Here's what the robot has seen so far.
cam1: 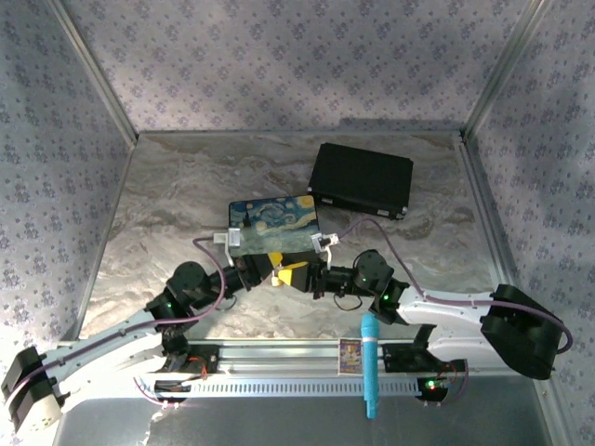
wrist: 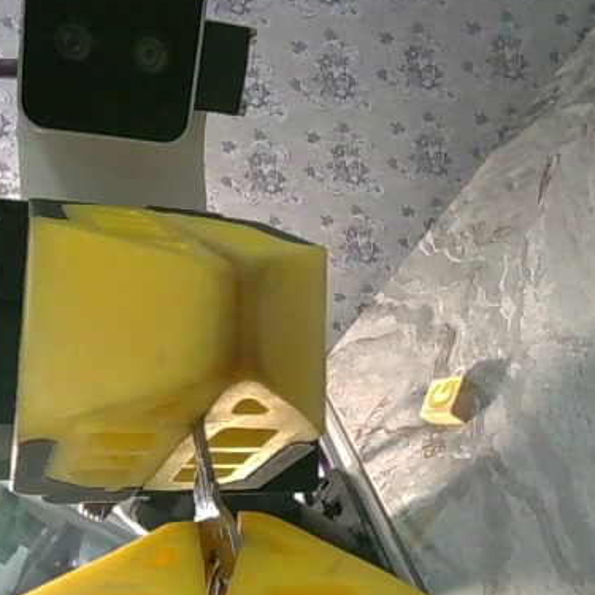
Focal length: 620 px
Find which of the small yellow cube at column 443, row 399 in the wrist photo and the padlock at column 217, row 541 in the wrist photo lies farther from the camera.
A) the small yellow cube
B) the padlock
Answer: A
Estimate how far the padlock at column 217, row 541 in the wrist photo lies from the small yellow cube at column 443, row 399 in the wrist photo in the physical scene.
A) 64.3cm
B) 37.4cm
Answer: B
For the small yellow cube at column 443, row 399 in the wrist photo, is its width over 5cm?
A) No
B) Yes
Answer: A
